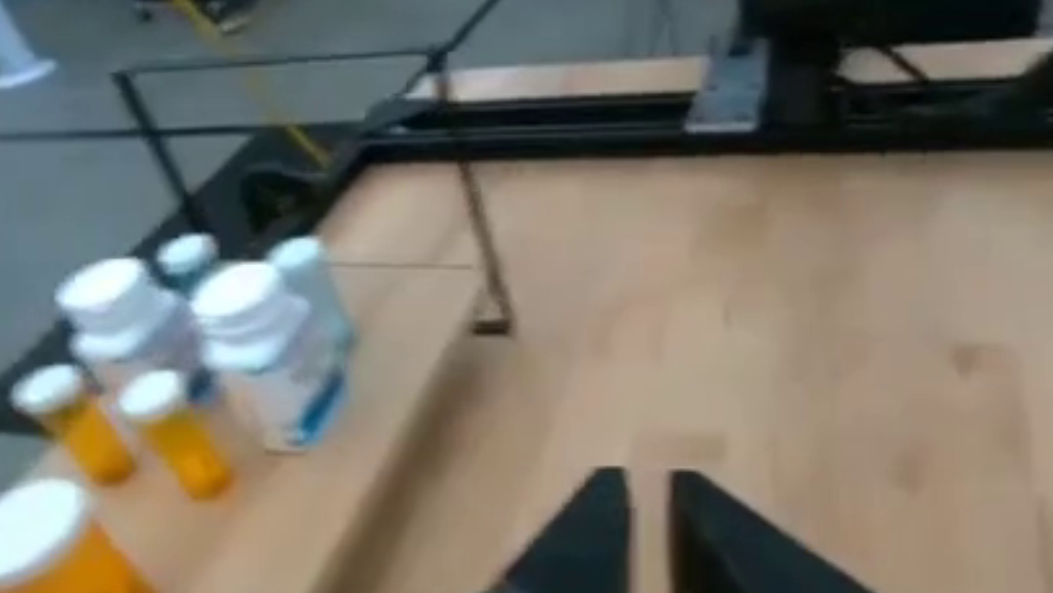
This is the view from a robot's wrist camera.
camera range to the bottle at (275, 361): 36.9 centimetres
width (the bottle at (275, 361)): 5.0 centimetres
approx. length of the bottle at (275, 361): 8.6 centimetres
